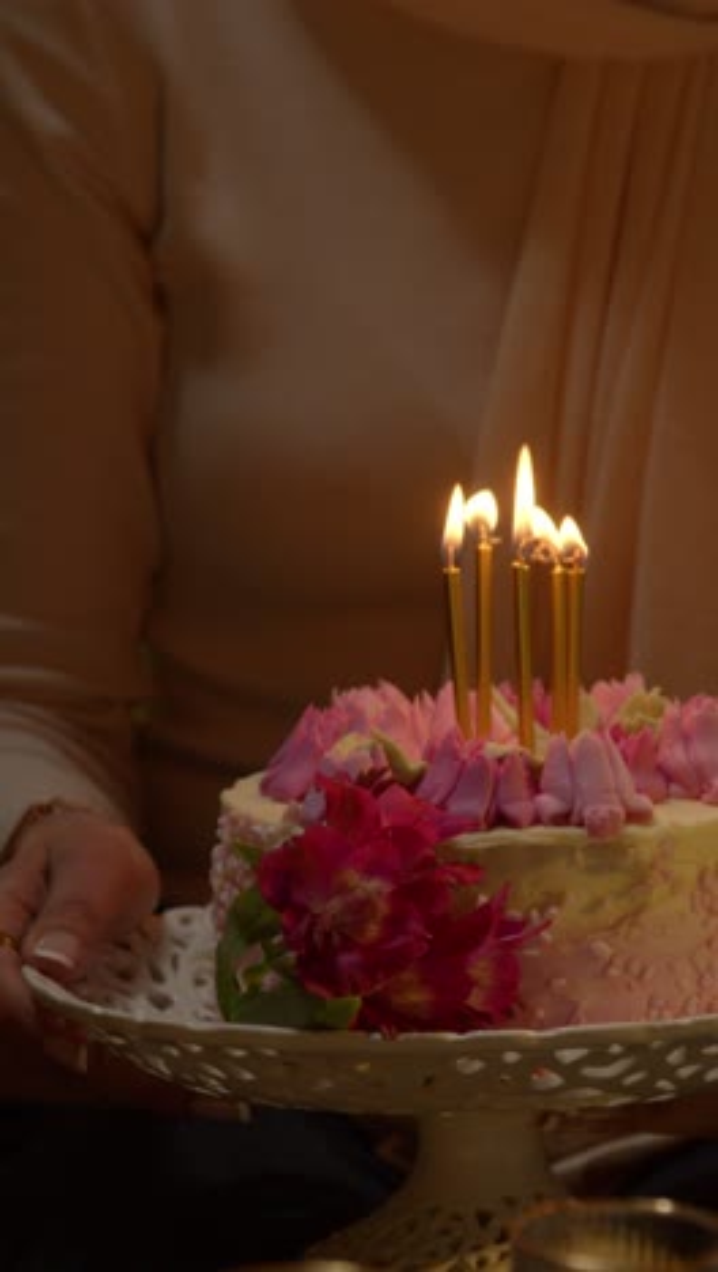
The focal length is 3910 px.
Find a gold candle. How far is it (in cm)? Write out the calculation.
Pixel: (523, 593)
Endpoints: (523, 447), (528, 748)
Size in the image = √((528 - 523)² + (748 - 447)²) = 301 px
Actual size ≈ 10.0 cm
Distance from the camera = focal length · actual size / size in the image = 3910 · 10.0 / 301 = 129.9 cm
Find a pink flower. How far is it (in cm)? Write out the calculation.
Pixel: (392, 914)
Endpoints: (305, 830), (501, 1017)
Size in the image = √((501 - 305)² + (1017 - 830)²) = 271 px
Actual size ≈ 8.1 cm
Distance from the camera = focal length · actual size / size in the image = 3910 · 8.1 / 271 = 116.9 cm
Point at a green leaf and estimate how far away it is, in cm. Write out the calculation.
Pixel: (270, 960)
Endpoints: (227, 917), (316, 1028)
Size in the image = √((316 - 227)² + (1028 - 917)²) = 142 px
Actual size ≈ 4.3 cm
Distance from the camera = focal length · actual size / size in the image = 3910 · 4.3 / 142 = 118.4 cm
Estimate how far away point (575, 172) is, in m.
1.593
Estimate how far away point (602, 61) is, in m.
1.603
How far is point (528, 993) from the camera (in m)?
1.218
